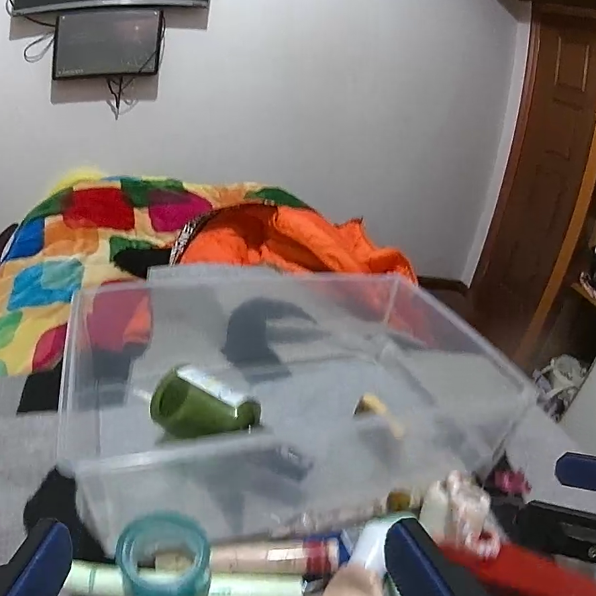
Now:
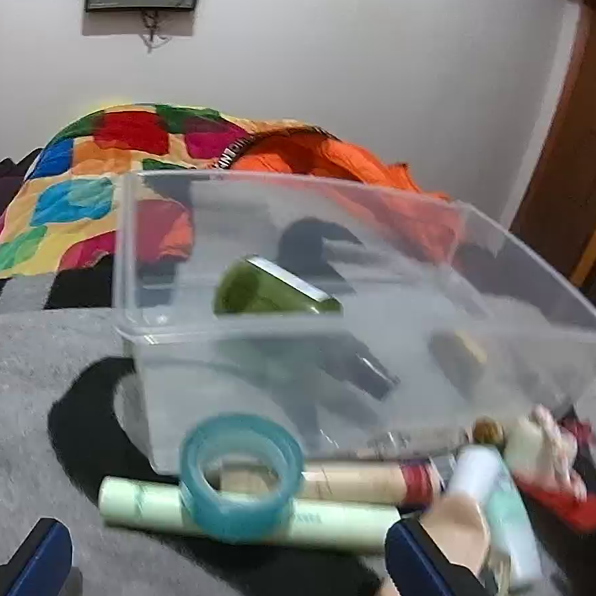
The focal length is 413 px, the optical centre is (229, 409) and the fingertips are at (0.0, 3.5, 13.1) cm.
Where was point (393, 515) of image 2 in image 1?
[299, 584]
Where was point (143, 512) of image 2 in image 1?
[95, 587]
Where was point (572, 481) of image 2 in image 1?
[479, 540]
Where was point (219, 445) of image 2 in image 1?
[151, 537]
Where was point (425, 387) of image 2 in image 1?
[344, 463]
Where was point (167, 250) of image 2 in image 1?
[129, 338]
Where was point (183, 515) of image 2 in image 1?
[124, 590]
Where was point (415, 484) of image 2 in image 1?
[315, 558]
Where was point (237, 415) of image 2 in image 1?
[161, 515]
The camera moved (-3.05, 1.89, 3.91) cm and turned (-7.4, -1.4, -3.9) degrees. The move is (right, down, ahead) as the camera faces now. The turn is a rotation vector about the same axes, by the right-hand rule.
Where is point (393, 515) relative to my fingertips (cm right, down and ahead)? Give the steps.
Match in image 1: (299, 584)
Lens distortion: too large to triangulate
Estimated depth: about 13.9 cm
Right of the camera: about 6.0 cm
Down from the camera: about 3.9 cm
Offset = (right, down, depth) - fingertips = (6.0, 3.9, 13.9) - (0.0, 3.5, 13.1) = (6.0, 0.4, 0.8) cm
Would the fingertips close on that exact spot? no
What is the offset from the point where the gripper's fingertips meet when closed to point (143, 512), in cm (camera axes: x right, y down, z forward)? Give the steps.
Match in image 1: (95, 587)
Lens distortion: too large to triangulate
Estimated depth: about 13.6 cm
Right of the camera = (x - centre x) * depth / focal length = (143 - 229) * 13.6 / 413 = -2.8 cm
Down from the camera = (y - centre y) * depth / focal length = (512 - 409) * 13.6 / 413 = 3.4 cm
Offset = (right, down, depth) - fingertips = (-2.8, 3.4, 13.6) - (0.0, 3.5, 13.1) = (-2.8, -0.1, 0.5) cm
Would the fingertips close on that exact spot? maybe
